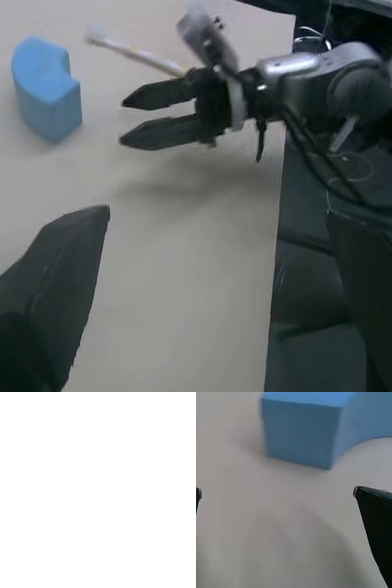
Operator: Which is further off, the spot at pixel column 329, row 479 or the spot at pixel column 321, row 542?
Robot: The spot at pixel column 329, row 479, by depth.
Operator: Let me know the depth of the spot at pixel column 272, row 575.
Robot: Looks like 11.6 cm.
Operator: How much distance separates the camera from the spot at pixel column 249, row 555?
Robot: Maybe 12.2 cm.
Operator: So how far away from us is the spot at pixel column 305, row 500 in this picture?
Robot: I'd estimate 14.4 cm.
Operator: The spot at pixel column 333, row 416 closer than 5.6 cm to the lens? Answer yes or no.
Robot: No.
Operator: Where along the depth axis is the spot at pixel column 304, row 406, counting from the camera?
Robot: 12.8 cm from the camera.
